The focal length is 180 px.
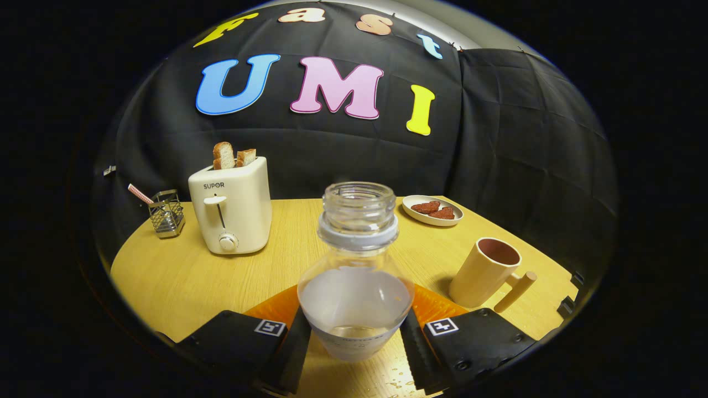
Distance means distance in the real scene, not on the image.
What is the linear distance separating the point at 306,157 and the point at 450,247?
55.0cm

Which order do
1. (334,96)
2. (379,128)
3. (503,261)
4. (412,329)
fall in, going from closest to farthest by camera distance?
1. (412,329)
2. (503,261)
3. (334,96)
4. (379,128)

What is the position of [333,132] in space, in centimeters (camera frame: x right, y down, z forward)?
(-8.8, -30.6, 60.2)

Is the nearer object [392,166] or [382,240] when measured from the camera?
[382,240]

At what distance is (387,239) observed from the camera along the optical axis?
0.080 metres

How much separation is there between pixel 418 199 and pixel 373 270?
59.7cm

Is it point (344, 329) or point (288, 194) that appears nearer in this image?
point (344, 329)

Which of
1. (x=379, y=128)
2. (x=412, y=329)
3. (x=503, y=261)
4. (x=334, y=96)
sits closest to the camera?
(x=412, y=329)

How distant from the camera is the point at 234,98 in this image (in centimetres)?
38.8

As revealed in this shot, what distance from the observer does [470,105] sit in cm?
77.0

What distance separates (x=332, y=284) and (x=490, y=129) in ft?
3.814

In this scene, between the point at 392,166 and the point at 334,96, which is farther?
the point at 392,166

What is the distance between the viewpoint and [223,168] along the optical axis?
0.261 m

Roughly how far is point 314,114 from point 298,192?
33.0cm

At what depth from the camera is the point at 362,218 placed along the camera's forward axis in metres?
0.076

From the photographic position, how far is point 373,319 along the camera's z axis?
7.5cm

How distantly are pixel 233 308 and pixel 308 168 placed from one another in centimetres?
55.7

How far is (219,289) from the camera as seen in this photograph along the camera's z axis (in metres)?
0.185

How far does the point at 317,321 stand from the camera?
7.7 cm

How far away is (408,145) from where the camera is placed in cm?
76.5

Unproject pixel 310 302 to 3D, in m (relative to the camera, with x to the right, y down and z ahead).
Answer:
(-0.025, 0.060, 0.083)

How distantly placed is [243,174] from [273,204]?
0.341 m

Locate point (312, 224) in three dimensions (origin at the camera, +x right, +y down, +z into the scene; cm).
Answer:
(-11.2, 5.1, 43.7)
